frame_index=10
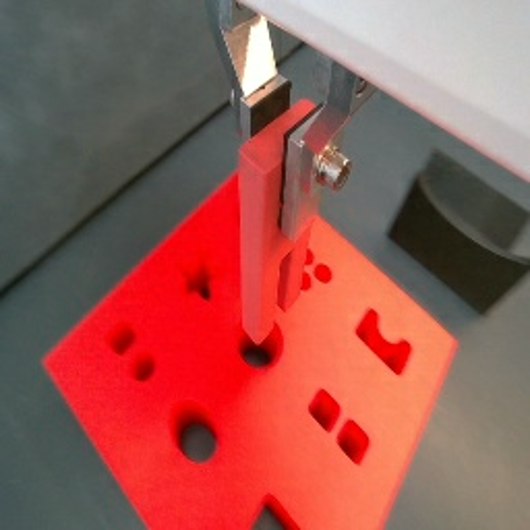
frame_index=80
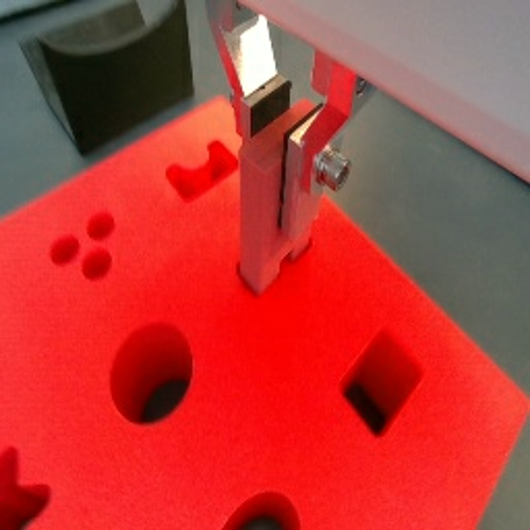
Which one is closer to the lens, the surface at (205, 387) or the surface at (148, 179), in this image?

The surface at (205, 387).

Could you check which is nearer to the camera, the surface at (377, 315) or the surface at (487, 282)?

The surface at (377, 315).

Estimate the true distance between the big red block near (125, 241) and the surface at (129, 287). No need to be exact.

~23 mm.

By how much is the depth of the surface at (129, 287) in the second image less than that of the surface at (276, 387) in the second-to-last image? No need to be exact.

79 mm.

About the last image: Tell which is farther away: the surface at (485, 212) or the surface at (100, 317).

The surface at (485, 212).

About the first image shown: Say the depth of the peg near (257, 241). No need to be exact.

~140 mm.

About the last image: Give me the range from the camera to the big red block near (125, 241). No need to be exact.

~173 mm.

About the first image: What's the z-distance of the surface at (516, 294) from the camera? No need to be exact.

~352 mm.

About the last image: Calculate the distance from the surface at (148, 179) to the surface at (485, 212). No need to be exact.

~266 mm.

